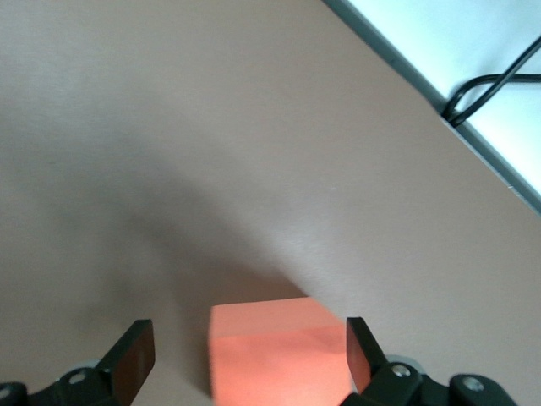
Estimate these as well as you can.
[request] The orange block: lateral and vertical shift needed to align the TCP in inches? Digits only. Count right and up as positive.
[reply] (+0.5, -0.1)
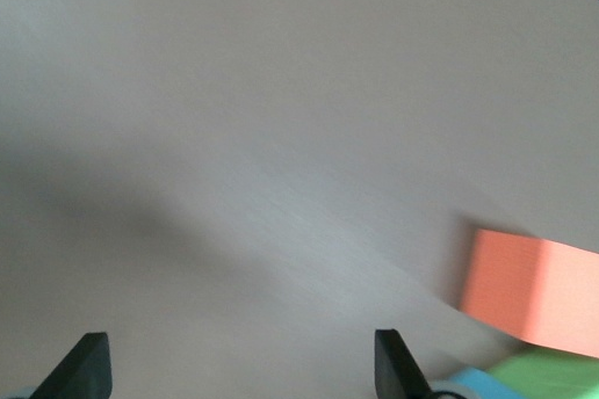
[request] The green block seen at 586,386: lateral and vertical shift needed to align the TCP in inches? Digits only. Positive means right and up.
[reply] (+7.6, -2.9)
